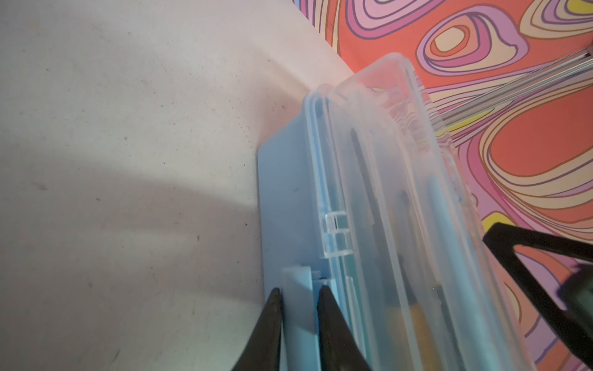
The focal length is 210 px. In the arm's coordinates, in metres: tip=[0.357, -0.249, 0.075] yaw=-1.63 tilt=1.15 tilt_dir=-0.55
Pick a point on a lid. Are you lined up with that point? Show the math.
Lid: at (386, 202)
Spot straight below the gripper: (224, 300)
Gap right in the image ≈ 0.027 m
Gap up in the image ≈ 0.042 m
Image right, in the arm's axes = (cos(yaw), sin(yaw)) = (cos(-1.63), sin(-1.63)) = (-0.059, -0.998)
Image up, in the arm's axes = (-sin(yaw), cos(yaw)) = (0.998, -0.059)
Move = gap right * image right + gap up * image up = 0.027 * (-0.059, -0.998) + 0.042 * (0.998, -0.059) = (0.040, -0.029) m
Goal = tip + move = (0.357, -0.249) + (0.040, -0.029) = (0.397, -0.278) m
Length of the move = sqrt(0.040^2 + (-0.029)^2) = 0.049 m
Lined up (within 0.02 m)? 0.049 >= 0.02, so no
